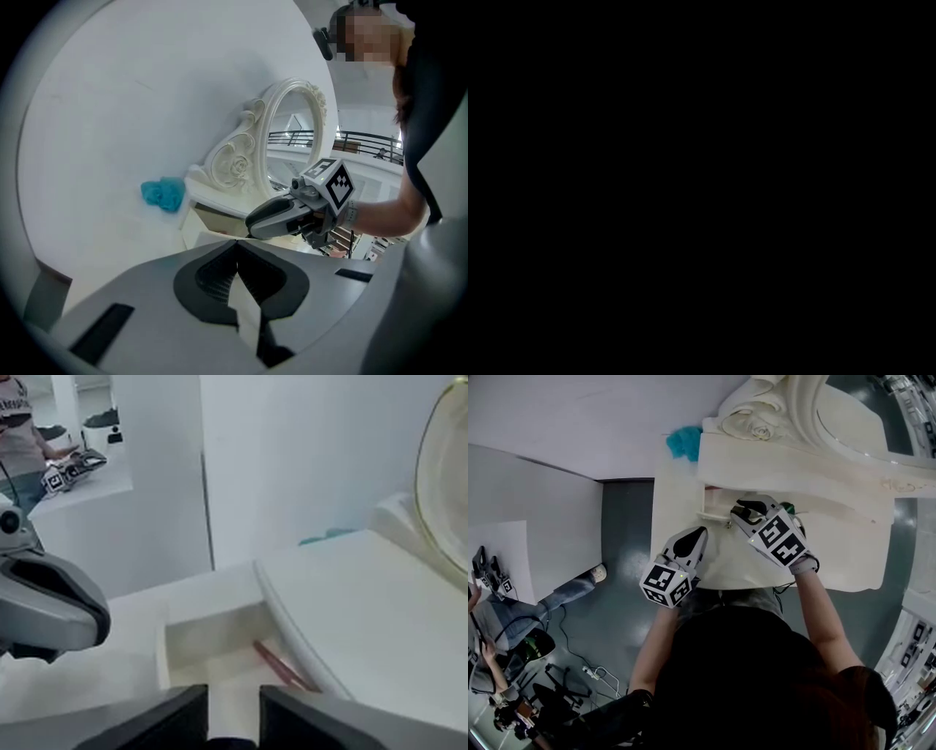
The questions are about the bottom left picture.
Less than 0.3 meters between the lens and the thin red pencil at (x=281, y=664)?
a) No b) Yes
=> b
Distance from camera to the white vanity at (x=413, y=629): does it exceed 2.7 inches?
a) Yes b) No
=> a
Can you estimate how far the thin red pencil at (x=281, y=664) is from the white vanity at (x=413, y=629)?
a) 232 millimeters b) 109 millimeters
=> b
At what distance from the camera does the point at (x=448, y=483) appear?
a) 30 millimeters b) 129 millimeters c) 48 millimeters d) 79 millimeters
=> b
